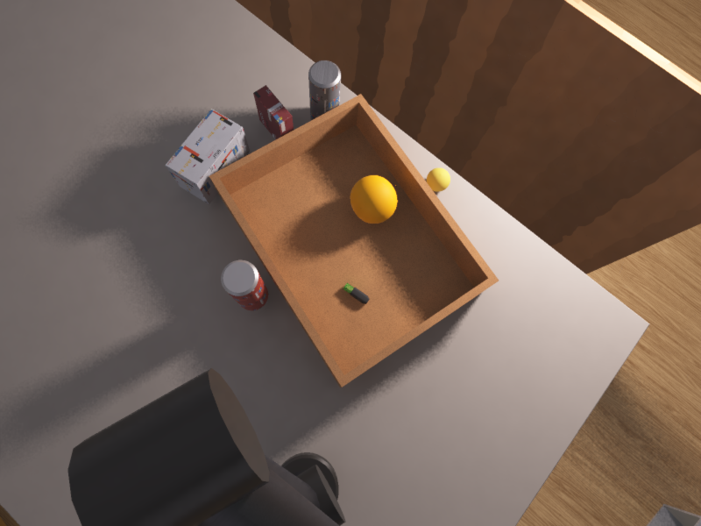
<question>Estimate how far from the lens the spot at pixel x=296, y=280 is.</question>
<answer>~0.801 metres</answer>
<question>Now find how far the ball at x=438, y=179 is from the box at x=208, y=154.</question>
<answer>~0.395 metres</answer>
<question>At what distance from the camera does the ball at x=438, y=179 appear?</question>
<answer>~0.825 metres</answer>
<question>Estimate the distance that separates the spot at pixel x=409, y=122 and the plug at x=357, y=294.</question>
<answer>~0.807 metres</answer>
